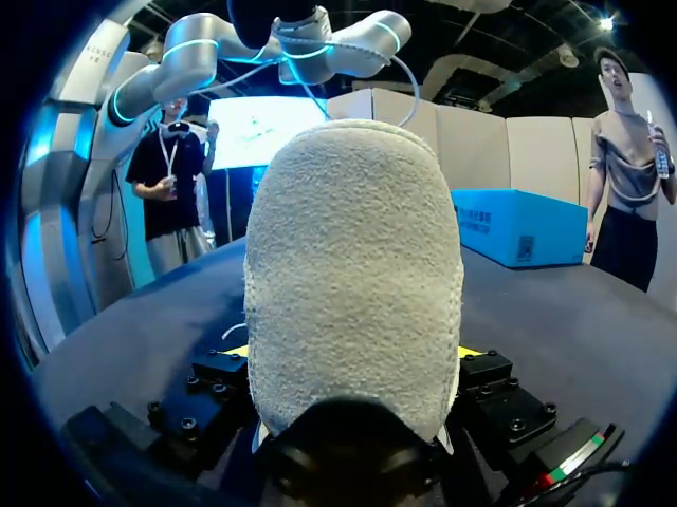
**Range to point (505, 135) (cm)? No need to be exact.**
164 cm.

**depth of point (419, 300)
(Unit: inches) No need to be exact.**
2 in.

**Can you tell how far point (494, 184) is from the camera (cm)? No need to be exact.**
180 cm.

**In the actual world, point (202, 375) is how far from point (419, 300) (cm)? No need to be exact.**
9 cm.

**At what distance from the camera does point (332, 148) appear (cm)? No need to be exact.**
6 cm.

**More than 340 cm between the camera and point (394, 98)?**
No.

